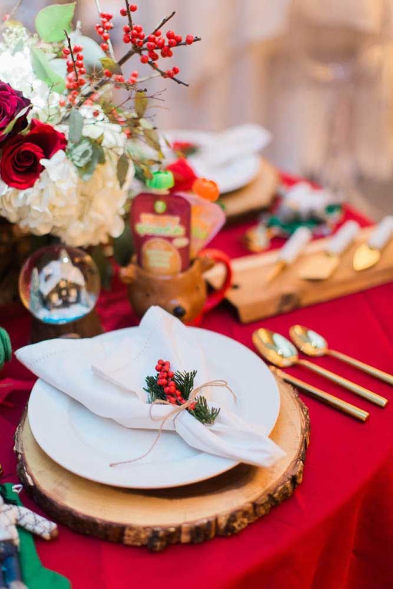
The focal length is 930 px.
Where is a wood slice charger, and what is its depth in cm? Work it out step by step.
Location: (169, 504)
Edge pixels: (40, 506), (301, 476)
Apparent size = √((301 − 40)² + (506 − 476)²) = 263 px
Physical size ≈ 25.6 cm
Distance from the camera = focal length × physical size ÷ apparent size = 930 × 25.6 ÷ 263 = 90.5 cm
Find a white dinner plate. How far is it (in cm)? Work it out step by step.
Location: (169, 451)
Edge pixels: (44, 451), (277, 391)
Apparent size = √((277 − 44)² + (451 − 391)²) = 241 px
Physical size ≈ 24.9 cm
Distance from the camera = focal length × physical size ÷ apparent size = 930 × 24.9 ÷ 241 = 96.1 cm
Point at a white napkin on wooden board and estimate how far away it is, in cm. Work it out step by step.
Location: (126, 381)
Edge pixels: (25, 346), (282, 452)
Apparent size = √((282 − 25)² + (452 − 346)²) = 278 px
Physical size ≈ 29.9 cm
Distance from the camera = focal length × physical size ÷ apparent size = 930 × 29.9 ÷ 278 = 100.0 cm
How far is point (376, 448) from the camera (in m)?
1.005
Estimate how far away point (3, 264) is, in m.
1.216
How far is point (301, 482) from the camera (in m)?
0.950
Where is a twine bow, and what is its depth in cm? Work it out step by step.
Location: (176, 414)
Edge pixels: (110, 466), (220, 379)
Apparent size = √((220 − 110)² + (466 − 379)²) = 140 px
Physical size ≈ 14.5 cm
Distance from the camera = focal length × physical size ÷ apparent size = 930 × 14.5 ÷ 140 = 96.3 cm
